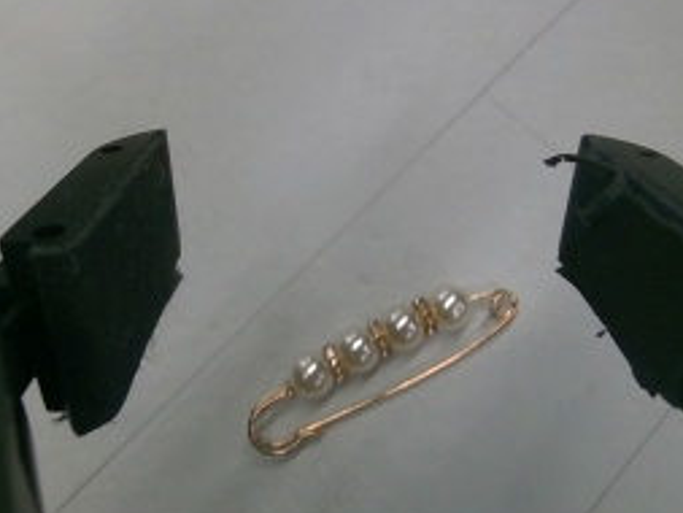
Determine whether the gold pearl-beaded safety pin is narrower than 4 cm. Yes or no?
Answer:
Yes
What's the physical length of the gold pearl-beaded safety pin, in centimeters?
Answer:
End to end, the gold pearl-beaded safety pin spans about 7.6 cm.
